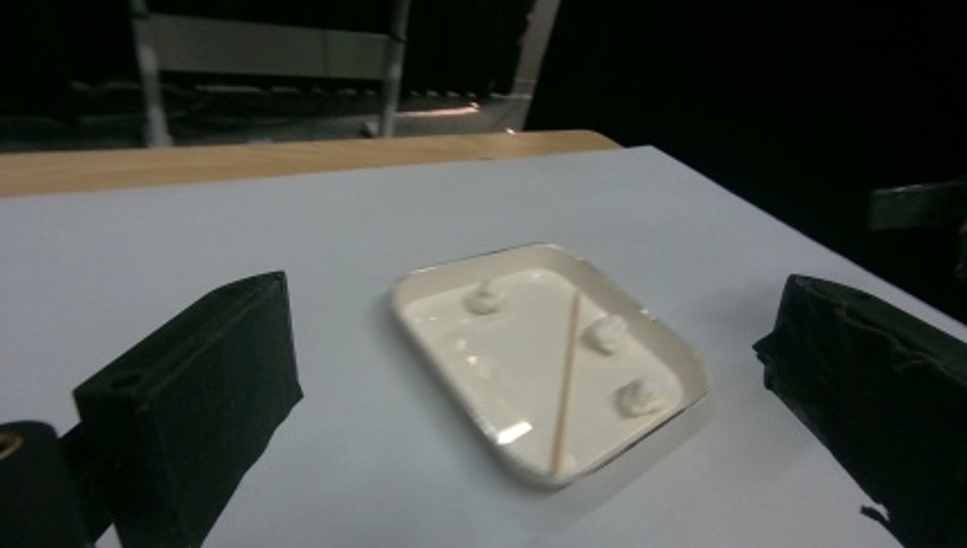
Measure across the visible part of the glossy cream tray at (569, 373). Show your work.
True size: about 14.5 cm
Edge pixels: (483, 257), (628, 445)
Apparent size = sqrt((628 - 483)^2 + (445 - 257)^2) = 237 px
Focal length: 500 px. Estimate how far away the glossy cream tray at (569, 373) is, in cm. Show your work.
Depth = focal length * true size / apparent size = 500 * 14.5 / 237 = 30.6 cm
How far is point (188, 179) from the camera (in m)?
0.384
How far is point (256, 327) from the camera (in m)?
0.073
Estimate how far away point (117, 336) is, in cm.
23.4
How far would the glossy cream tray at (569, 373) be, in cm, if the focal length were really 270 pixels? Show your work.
Depth = focal length * true size / apparent size = 270 * 14.5 / 237 = 16.5 cm
